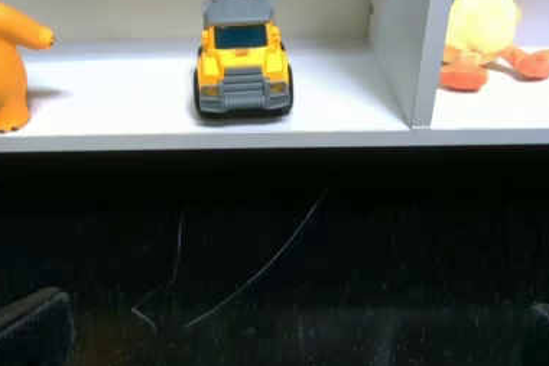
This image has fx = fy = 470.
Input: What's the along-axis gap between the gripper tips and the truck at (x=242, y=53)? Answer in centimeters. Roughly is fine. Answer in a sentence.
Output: The approach-axis offset between the TCP and the truck at (x=242, y=53) is 22 centimeters.
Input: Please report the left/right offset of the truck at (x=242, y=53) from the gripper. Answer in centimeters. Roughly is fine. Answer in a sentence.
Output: Taken left-right from the claw, the truck at (x=242, y=53) is located 3 centimeters left.
